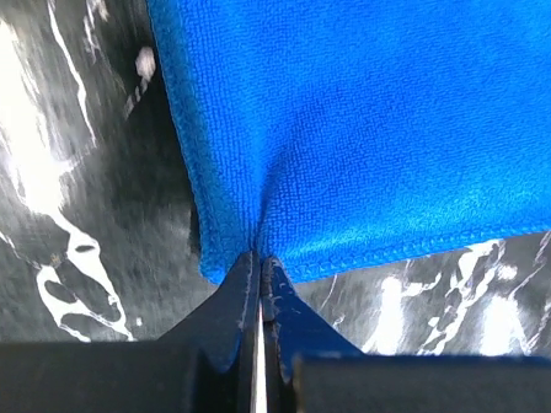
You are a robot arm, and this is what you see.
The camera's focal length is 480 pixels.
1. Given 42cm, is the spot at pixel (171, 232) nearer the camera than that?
Yes.
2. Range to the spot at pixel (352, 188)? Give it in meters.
0.160
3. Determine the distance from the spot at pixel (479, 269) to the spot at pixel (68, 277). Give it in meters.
0.175
